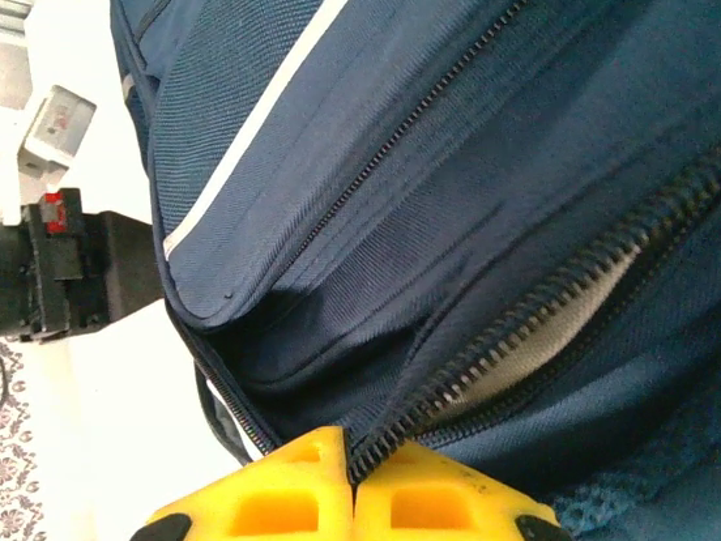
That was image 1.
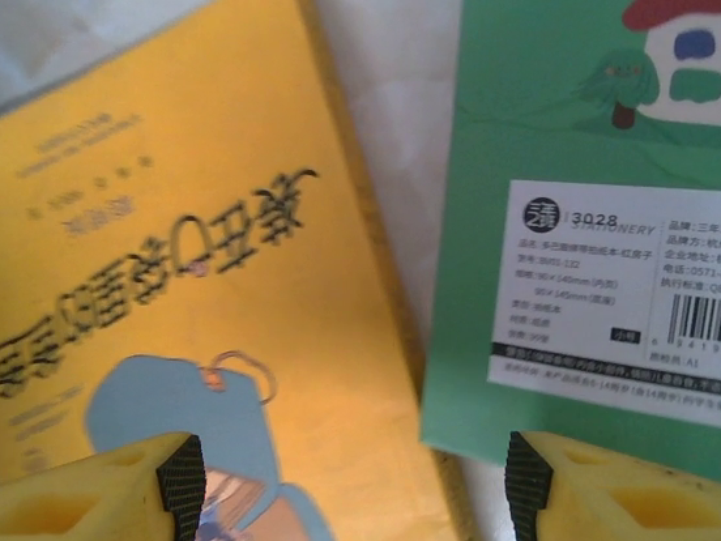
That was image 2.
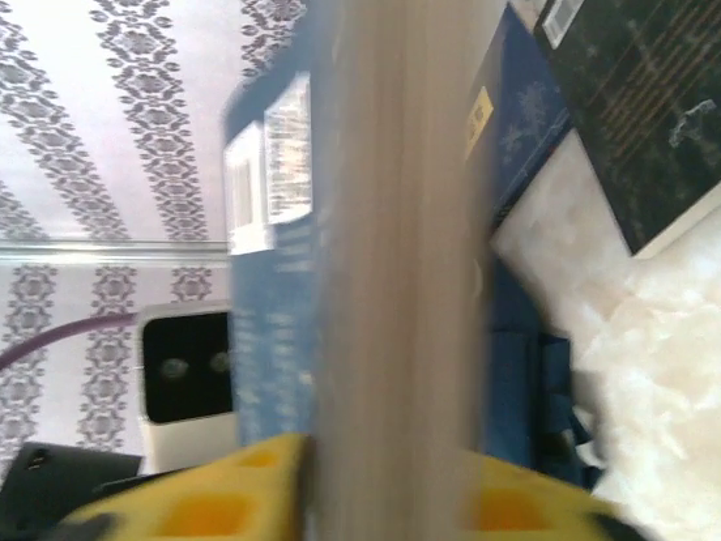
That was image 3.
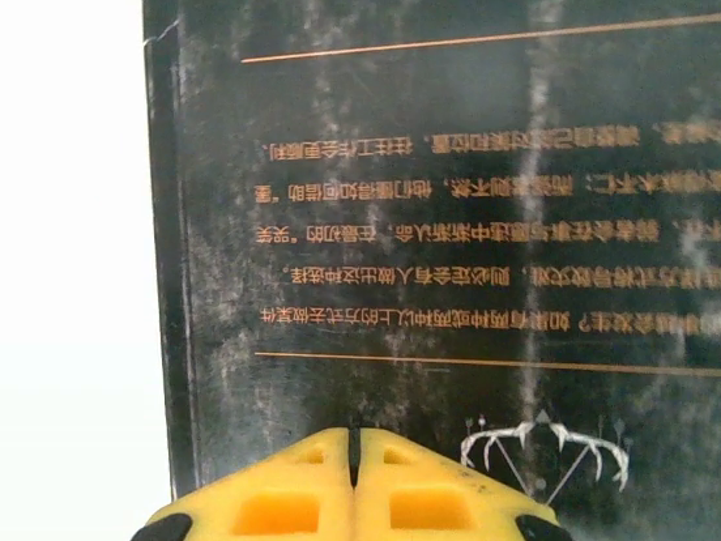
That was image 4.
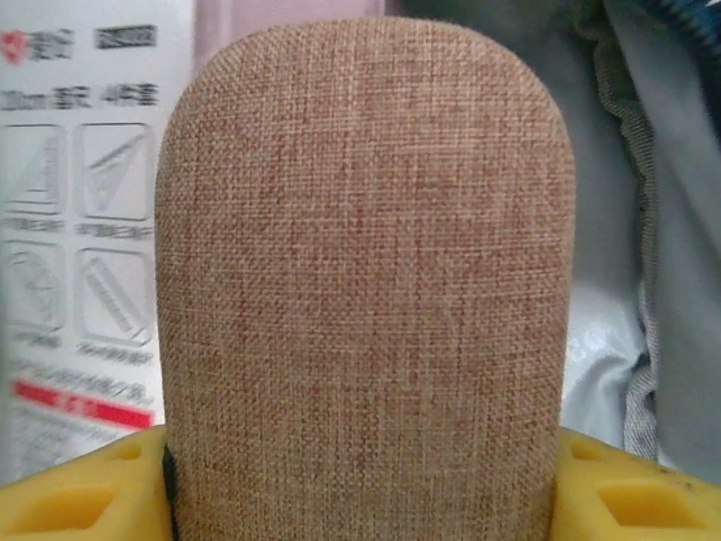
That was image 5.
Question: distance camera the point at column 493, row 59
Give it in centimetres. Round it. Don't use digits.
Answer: six centimetres

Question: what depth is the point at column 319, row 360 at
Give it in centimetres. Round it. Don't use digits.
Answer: seven centimetres

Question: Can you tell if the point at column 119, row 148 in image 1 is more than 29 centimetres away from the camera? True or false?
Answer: true

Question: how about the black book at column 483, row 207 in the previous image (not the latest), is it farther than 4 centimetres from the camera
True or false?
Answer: true

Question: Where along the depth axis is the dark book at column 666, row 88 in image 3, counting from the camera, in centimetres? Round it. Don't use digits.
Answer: twenty-seven centimetres

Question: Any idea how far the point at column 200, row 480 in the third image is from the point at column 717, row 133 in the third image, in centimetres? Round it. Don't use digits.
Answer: twenty-seven centimetres

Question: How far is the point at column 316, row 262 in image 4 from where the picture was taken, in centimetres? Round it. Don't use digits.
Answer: ten centimetres

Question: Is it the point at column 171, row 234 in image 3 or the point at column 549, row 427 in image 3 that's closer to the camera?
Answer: the point at column 549, row 427 in image 3

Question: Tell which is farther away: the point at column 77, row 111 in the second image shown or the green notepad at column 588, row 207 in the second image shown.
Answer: the point at column 77, row 111 in the second image shown

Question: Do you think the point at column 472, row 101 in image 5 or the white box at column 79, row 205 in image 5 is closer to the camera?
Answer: the point at column 472, row 101 in image 5

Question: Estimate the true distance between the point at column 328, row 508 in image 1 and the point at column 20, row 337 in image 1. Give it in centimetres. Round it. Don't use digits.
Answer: twenty-five centimetres

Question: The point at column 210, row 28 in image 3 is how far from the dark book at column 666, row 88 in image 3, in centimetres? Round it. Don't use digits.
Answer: thirty-nine centimetres

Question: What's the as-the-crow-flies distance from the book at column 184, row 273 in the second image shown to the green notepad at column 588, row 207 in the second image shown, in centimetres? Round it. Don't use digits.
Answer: ten centimetres

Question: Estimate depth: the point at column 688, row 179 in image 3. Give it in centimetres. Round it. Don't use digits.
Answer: twenty-five centimetres

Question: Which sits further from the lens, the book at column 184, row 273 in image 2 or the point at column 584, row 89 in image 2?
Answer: the book at column 184, row 273 in image 2

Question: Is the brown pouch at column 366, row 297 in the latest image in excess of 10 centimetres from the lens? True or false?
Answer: false

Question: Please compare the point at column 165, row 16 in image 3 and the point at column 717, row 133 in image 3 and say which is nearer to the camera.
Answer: the point at column 717, row 133 in image 3

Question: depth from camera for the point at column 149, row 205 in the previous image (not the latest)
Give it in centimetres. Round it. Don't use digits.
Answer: eleven centimetres

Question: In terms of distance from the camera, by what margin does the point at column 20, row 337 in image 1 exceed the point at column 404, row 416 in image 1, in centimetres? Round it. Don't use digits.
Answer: eighteen centimetres

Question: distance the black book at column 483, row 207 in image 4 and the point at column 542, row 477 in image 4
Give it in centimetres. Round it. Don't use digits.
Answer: five centimetres

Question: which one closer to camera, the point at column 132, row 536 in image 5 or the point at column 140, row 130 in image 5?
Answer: the point at column 132, row 536 in image 5

